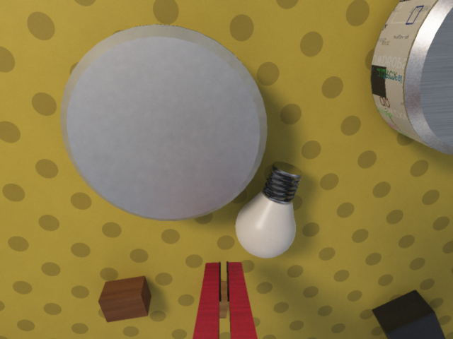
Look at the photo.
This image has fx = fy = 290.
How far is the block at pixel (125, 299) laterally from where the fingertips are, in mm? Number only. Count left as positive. 60
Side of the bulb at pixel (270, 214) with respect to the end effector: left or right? right
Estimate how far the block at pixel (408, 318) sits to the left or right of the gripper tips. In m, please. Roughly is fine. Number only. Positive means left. -0.13
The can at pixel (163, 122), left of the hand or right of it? left
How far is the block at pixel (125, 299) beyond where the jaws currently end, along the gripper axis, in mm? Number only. 16
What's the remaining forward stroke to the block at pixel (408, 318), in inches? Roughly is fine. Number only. 1
